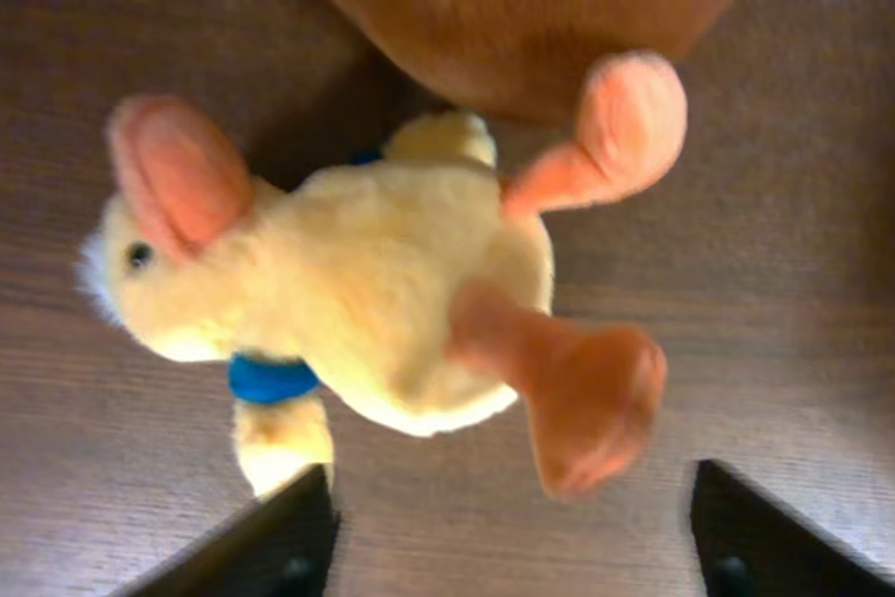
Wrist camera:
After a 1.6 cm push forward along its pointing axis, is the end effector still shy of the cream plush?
Yes

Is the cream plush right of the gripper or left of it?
Left

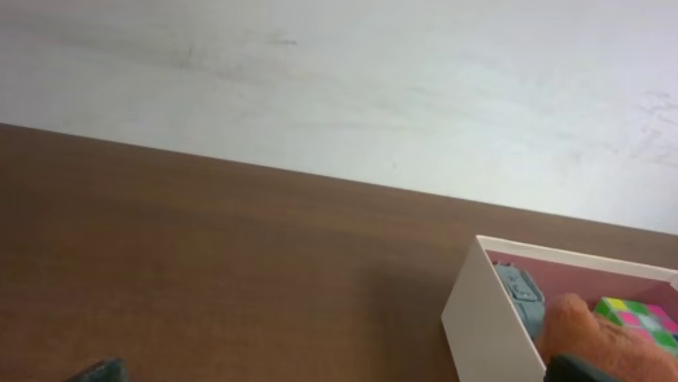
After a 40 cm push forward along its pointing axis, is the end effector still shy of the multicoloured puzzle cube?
No

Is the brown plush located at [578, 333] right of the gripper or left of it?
Right

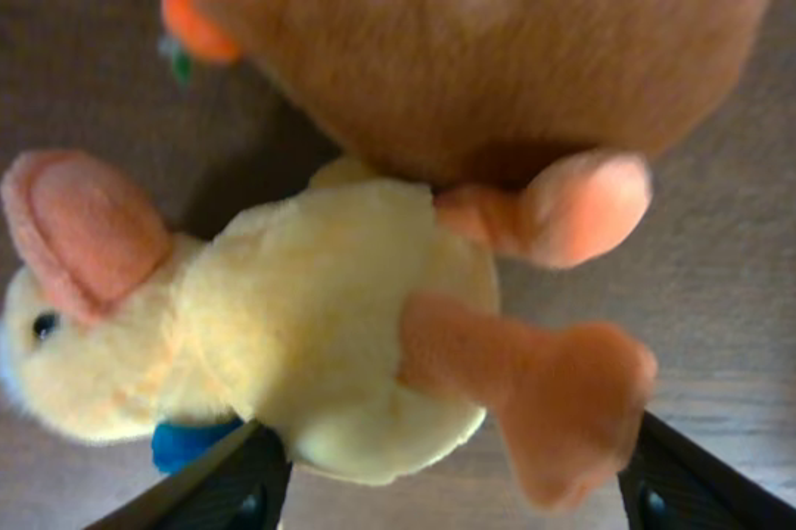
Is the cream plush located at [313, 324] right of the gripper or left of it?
Left

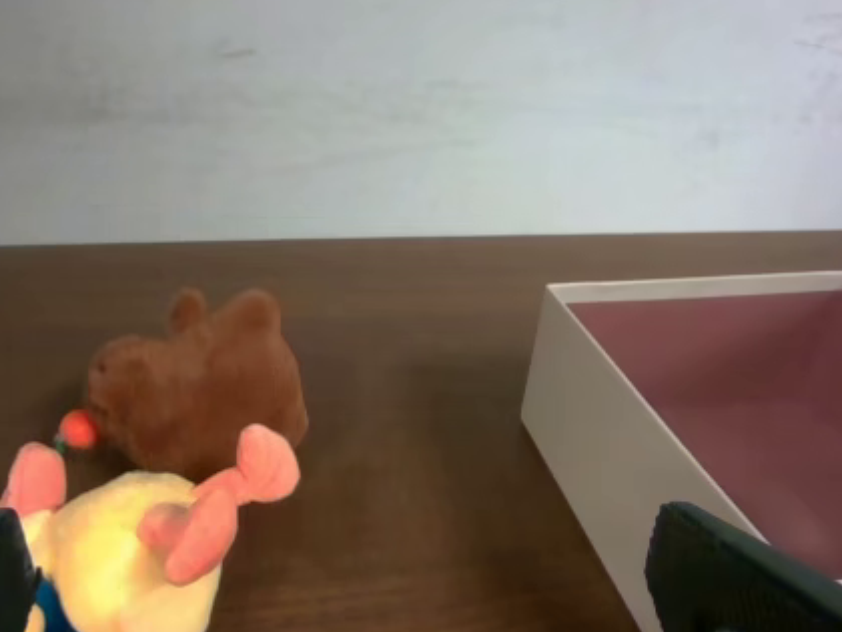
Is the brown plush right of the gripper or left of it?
Left

